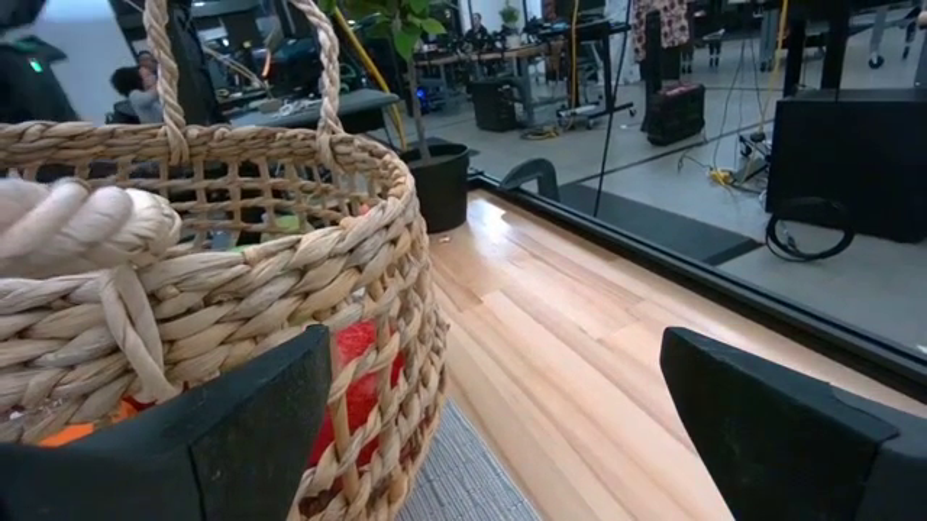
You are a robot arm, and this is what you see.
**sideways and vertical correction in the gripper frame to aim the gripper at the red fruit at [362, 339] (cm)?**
left by 4.6 centimetres / down by 3.0 centimetres

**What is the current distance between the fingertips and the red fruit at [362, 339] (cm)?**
approx. 7.6 centimetres

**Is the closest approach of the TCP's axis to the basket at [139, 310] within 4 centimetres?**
no

